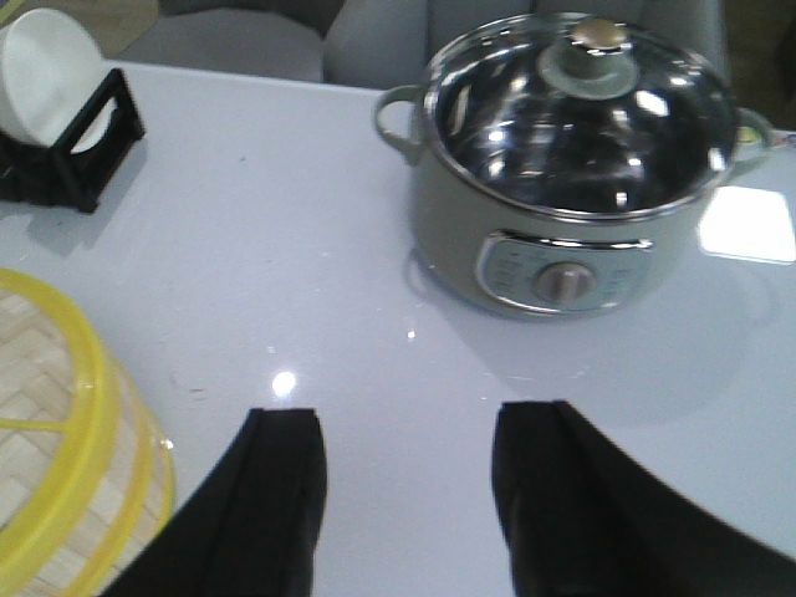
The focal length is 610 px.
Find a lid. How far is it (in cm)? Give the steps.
Pixel: (623, 105)
Opposite edges: (426, 95), (734, 139)
Apparent size = sqrt((734 - 426)**2 + (139 - 95)**2) = 311 px
Actual size ~ 22.7 cm
Depth = focal length * actual size / apparent size = 610 * 22.7 / 311 = 44.5 cm
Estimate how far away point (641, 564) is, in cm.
7.0
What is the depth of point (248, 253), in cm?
56.3
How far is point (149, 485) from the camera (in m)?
0.38
